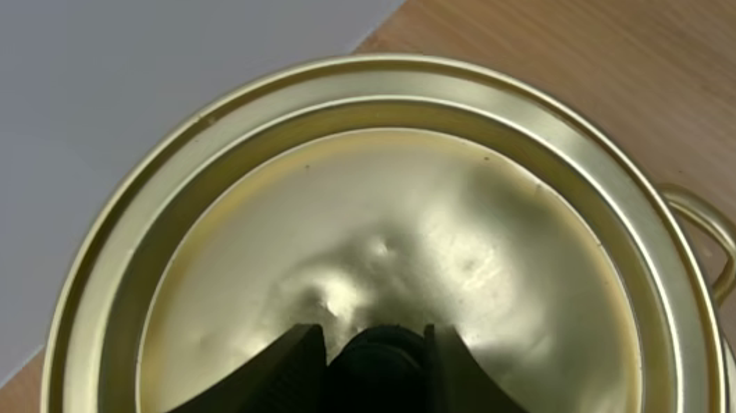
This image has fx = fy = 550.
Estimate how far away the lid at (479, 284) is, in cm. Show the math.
Physical size: about 15.7 cm
Endpoints: (86, 239), (713, 312)
Size in pixels = sqrt((713 - 86)^2 + (312 - 239)^2) = 631 px
Depth = focal length * physical size / size in pixels = 550 * 15.7 / 631 = 13.7 cm
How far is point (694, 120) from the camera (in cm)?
33.8
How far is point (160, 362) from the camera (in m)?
0.144
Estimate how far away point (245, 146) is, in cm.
14.4
